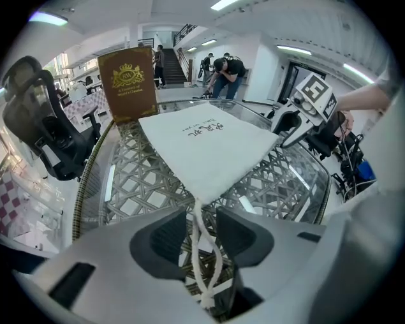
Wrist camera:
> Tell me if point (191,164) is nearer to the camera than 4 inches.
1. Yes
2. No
2.
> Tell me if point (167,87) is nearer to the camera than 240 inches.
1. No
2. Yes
2.
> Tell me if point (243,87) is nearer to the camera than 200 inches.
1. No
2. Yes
2.
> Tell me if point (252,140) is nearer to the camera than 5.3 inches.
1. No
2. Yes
1.
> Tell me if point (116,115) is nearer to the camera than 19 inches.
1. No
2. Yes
2.
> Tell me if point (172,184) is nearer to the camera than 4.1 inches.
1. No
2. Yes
1.
